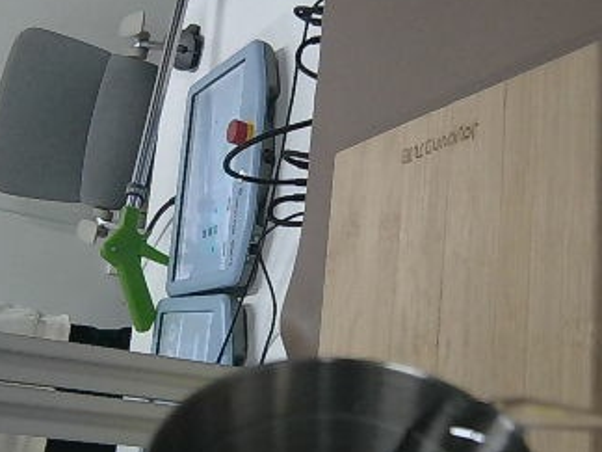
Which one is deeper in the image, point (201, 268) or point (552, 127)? point (201, 268)
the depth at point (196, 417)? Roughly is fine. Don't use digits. two hundred eight millimetres
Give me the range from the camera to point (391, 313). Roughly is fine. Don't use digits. five hundred thirty millimetres
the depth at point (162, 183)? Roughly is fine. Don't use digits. one thousand two hundred seventy-five millimetres
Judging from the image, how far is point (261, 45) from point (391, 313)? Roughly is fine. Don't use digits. five hundred sixty-eight millimetres
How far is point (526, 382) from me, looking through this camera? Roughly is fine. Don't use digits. four hundred twenty-four millimetres
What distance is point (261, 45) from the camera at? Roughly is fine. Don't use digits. one thousand twenty-one millimetres
